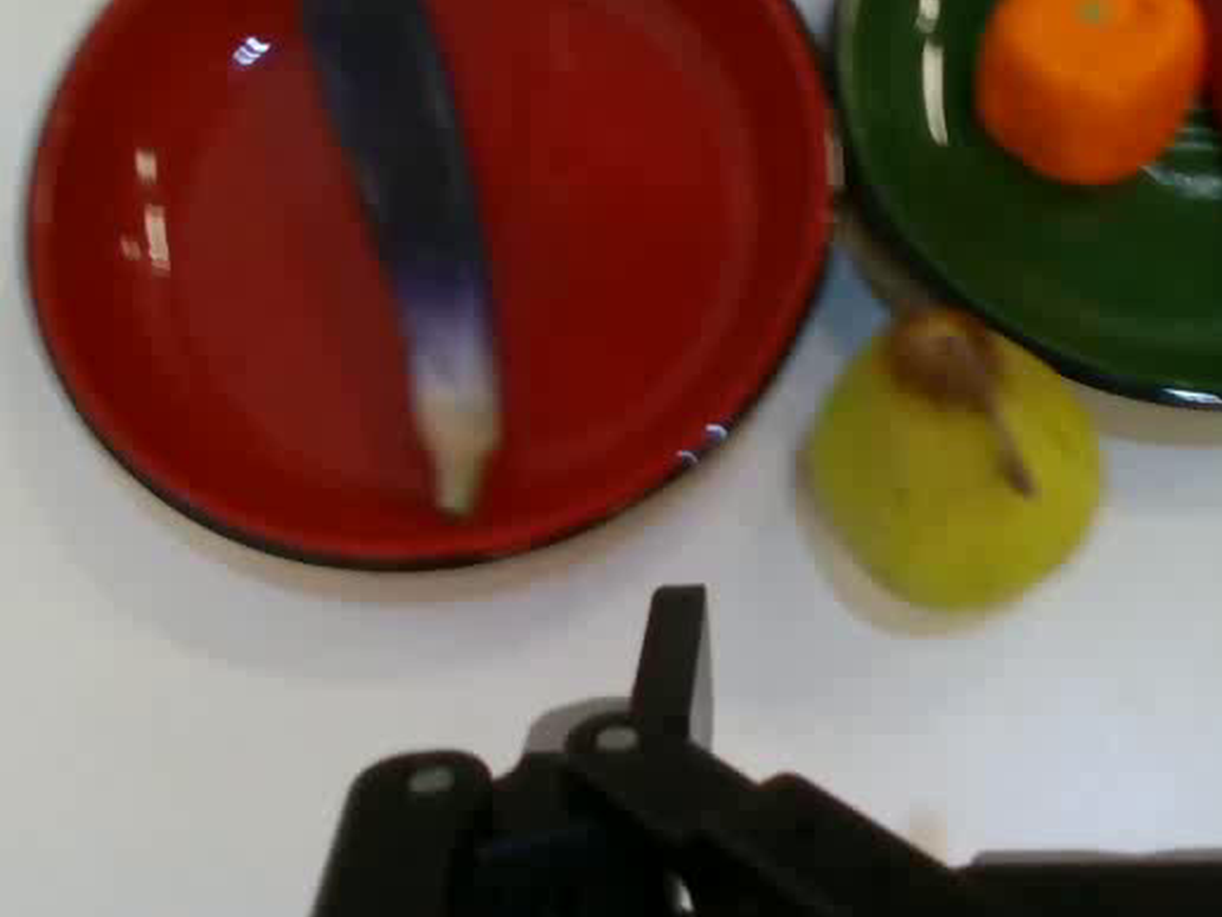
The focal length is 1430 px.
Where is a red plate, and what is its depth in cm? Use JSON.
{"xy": [628, 53], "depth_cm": 47.2}
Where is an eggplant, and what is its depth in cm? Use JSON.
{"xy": [382, 72], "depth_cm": 42.8}
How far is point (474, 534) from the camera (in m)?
0.383
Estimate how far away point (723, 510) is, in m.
0.420
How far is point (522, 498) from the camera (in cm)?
41.3
